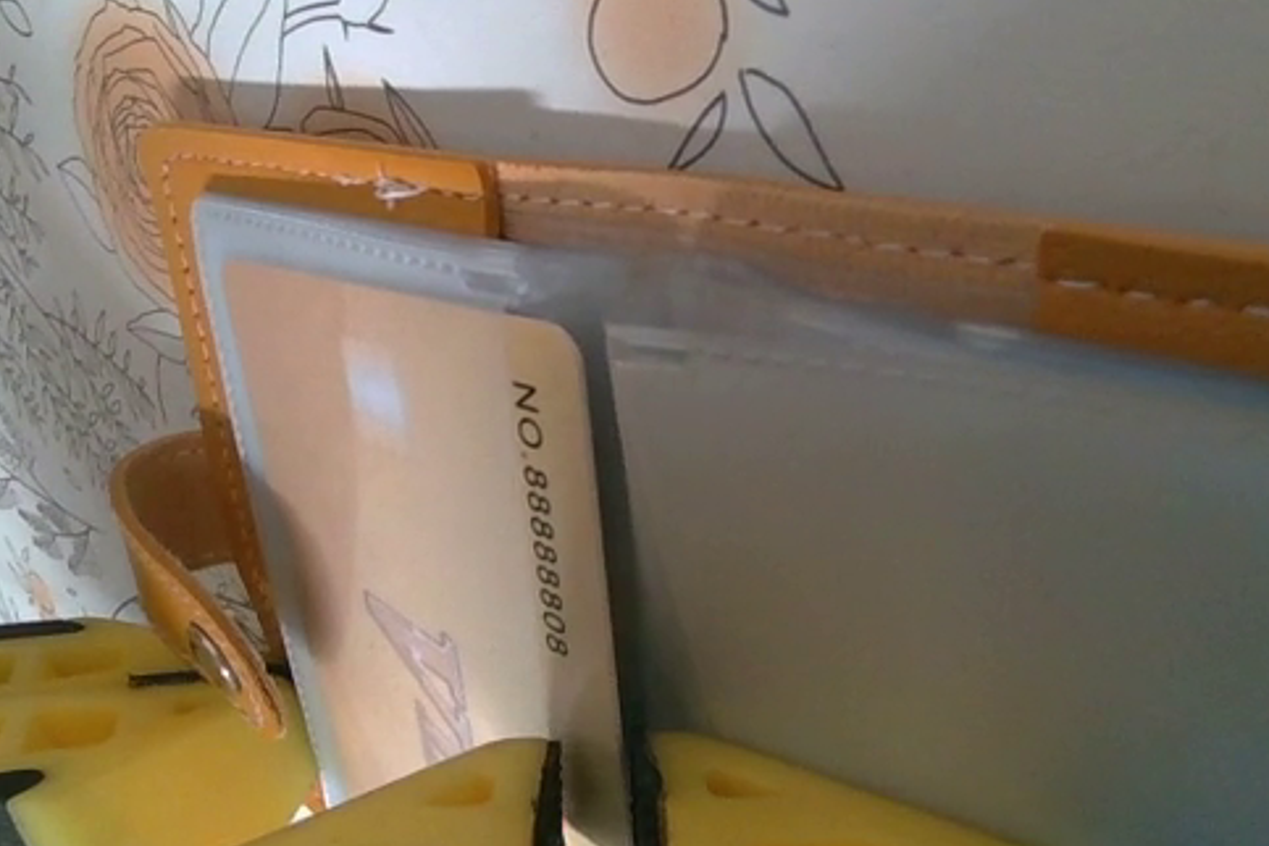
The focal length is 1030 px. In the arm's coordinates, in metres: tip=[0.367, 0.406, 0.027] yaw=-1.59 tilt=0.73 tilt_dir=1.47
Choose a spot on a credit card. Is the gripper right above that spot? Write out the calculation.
Credit card: pixel (421, 471)
Going straight down, the gripper lands at: (605, 775)
Error right in the picture ~ -0.022 m
Error up in the picture ~ 0.024 m
Picture right, in the arm's axes = (cos(yaw), sin(yaw)) = (cos(-1.59), sin(-1.59)) = (-0.019, -1.000)
Picture up, in the arm's axes = (-sin(yaw), cos(yaw)) = (1.000, -0.019)
Move = error right * picture right + error up * picture up = -0.022 * (-0.019, -1.000) + 0.024 * (1.000, -0.019) = (0.024, 0.022) m
New position = tip + move = (0.367, 0.406) + (0.024, 0.022) = (0.391, 0.428) m
Length of the move = sqrt(0.024**2 + 0.022**2) = 0.033 m
Lined up (within 0.02 m)? 0.033 >= 0.02, so no
